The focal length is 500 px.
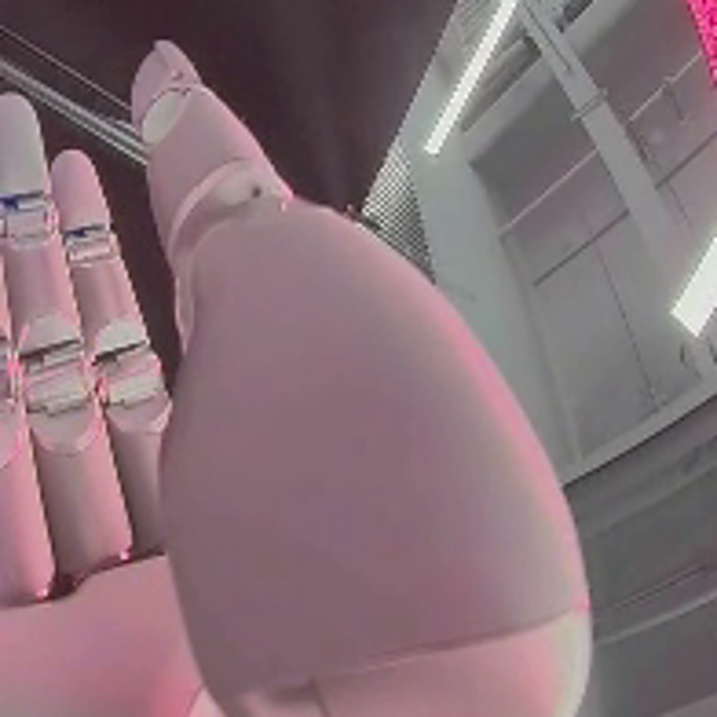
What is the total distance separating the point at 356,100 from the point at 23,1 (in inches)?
34.92

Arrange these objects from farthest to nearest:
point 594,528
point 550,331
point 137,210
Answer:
point 550,331, point 594,528, point 137,210

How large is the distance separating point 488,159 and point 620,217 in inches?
37.36

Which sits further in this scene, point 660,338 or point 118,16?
point 660,338

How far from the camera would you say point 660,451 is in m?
1.800

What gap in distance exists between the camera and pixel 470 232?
8.662 ft

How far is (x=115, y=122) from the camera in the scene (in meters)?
0.854

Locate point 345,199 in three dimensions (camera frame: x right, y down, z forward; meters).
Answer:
(-0.031, -0.369, 1.419)

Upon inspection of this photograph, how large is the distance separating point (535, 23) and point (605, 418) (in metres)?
1.754

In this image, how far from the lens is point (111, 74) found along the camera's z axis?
90.2cm

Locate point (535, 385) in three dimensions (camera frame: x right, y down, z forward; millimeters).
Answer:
(909, 127, 2522)

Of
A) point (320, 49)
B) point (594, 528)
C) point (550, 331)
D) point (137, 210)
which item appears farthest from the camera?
point (550, 331)

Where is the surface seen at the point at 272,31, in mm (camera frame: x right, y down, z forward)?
(-191, -651, 1104)

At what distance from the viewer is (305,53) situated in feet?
3.829

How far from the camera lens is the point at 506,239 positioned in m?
3.048

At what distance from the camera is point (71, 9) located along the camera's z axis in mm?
862

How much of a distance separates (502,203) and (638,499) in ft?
5.720

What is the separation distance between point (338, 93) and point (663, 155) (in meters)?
2.339

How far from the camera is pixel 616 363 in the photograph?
253.1 cm

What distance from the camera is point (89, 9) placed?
88.4 cm

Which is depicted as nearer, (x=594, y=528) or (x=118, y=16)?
(x=118, y=16)

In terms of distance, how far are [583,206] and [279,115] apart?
2.182 m

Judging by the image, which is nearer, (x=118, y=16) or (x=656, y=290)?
(x=118, y=16)
